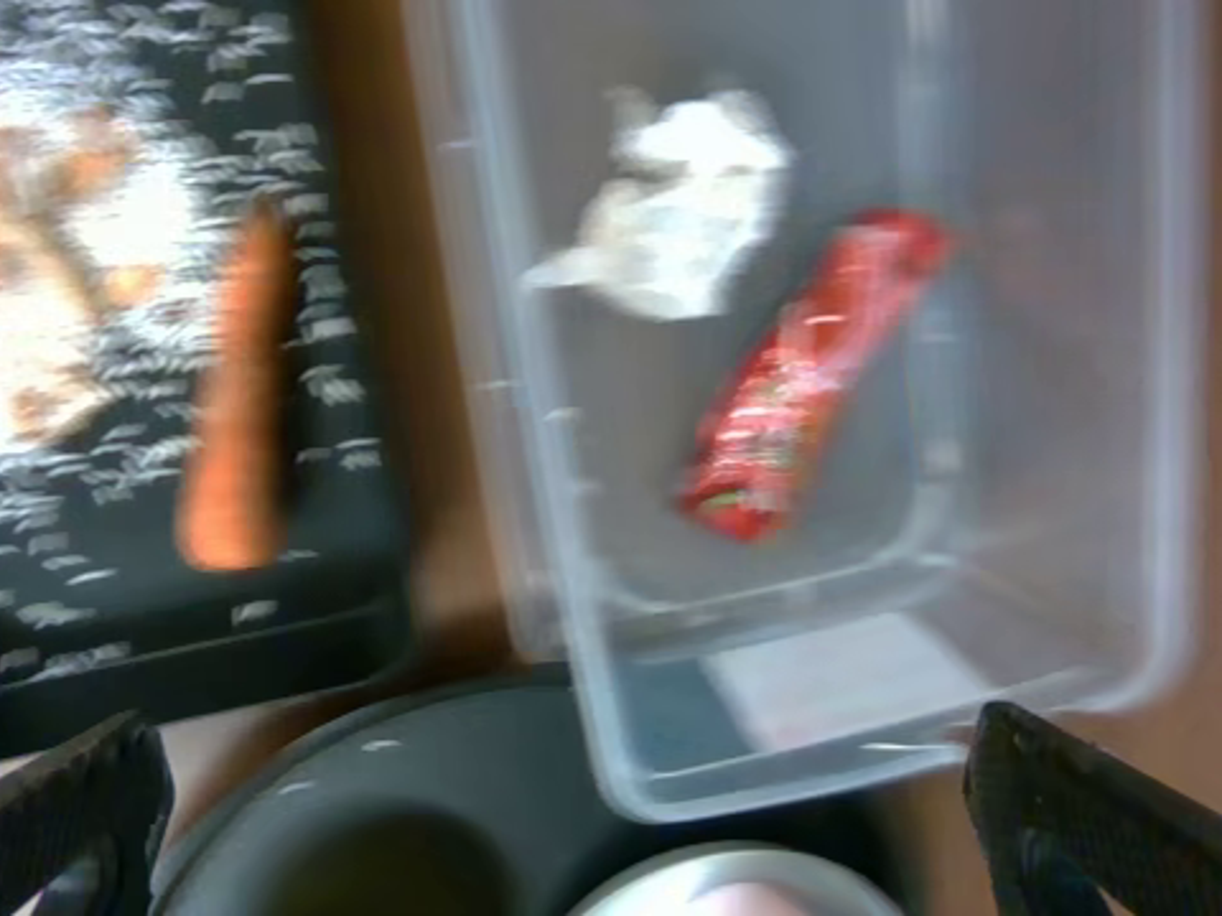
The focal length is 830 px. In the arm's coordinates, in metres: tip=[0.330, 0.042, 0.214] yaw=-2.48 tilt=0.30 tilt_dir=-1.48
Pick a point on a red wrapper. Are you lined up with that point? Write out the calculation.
Red wrapper: pixel (762, 433)
Where the gripper would land: (472, 430)
Gap right in the image ≈ 0.108 m
Gap up in the image ≈ 0.000 m
Image right, in the arm's axes = (cos(yaw), sin(yaw)) = (cos(-2.48), sin(-2.48)) = (-0.789, -0.614)
Image up, in the arm's axes = (-sin(yaw), cos(yaw)) = (0.614, -0.789)
Move = gap right * image right + gap up * image up = 0.108 * (-0.789, -0.614) + 0.000 * (0.614, -0.789) = (-0.085, -0.066) m
New position = tip + move = (0.330, 0.042) + (-0.085, -0.066) = (0.245, -0.024) m
Length of the move = sqrt((-0.085)^2 + (-0.066)^2) = 0.108 m
Lined up (within 0.02 m)? 0.108 >= 0.02, so no
